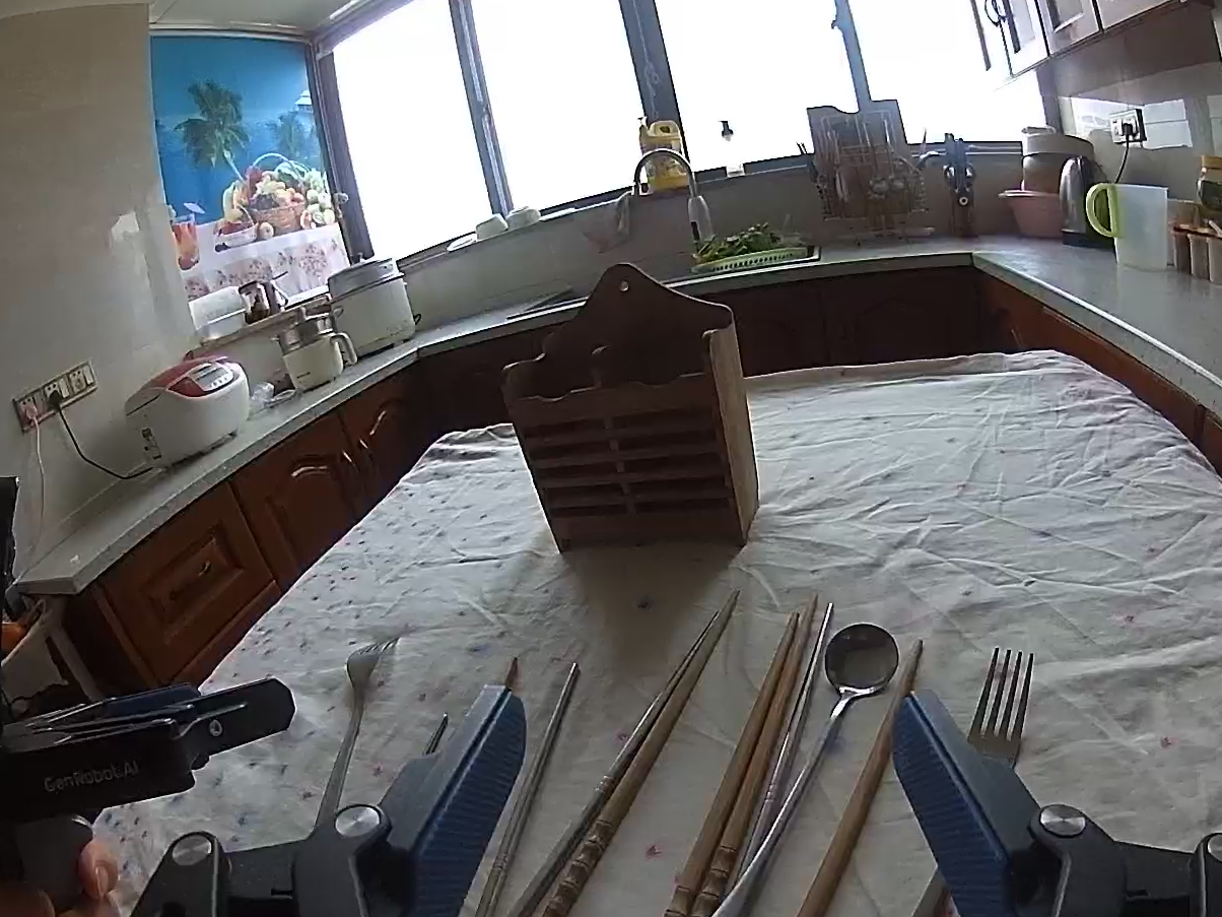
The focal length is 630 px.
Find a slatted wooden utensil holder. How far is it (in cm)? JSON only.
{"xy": [636, 455], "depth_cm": 39.5}
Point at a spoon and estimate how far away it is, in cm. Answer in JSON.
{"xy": [794, 800], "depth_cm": 22.7}
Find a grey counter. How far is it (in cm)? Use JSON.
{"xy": [1149, 313], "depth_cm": 57.6}
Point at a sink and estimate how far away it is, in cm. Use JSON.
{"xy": [692, 221], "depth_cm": 164.9}
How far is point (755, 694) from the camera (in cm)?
28.8
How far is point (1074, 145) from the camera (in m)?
1.182
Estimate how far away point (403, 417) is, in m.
1.486
